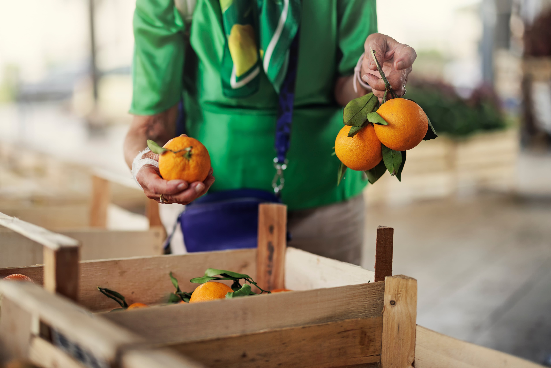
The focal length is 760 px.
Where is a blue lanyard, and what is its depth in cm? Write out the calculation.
Position in the image: (285, 117)
Edge pixels: (276, 193), (298, 31)
Size in pixels = √((298 − 276)² + (193 − 31)²) = 163 px
Actual size ≈ 28.5 cm
Depth = focal length × actual size / size in pixels = 760 × 28.5 / 163 = 132.9 cm
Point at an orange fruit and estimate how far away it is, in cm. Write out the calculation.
Position in the image: (401, 124)
Edge pixels: (398, 150), (404, 99)
Size in pixels = √((404 − 398)² + (150 − 99)²) = 51 px
Actual size ≈ 7.0 cm
Depth = focal length × actual size / size in pixels = 760 × 7.0 / 51 = 104.3 cm
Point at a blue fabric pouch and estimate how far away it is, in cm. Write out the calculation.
Position in the image: (223, 220)
Edge pixels: (183, 235), (278, 199)
Size in pixels = √((278 − 183)² + (235 − 199)²) = 102 px
Actual size ≈ 18.4 cm
Depth = focal length × actual size / size in pixels = 760 × 18.4 / 102 = 137.1 cm
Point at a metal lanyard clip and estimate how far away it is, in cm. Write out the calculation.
Position in the image: (279, 175)
Edge pixels: (276, 193), (285, 158)
Size in pixels = √((285 − 276)² + (193 − 158)²) = 36 px
Actual size ≈ 6.5 cm
Depth = focal length × actual size / size in pixels = 760 × 6.5 / 36 = 137.2 cm
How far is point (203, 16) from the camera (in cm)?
130.8
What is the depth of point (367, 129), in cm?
107.6
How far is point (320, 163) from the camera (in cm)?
140.0
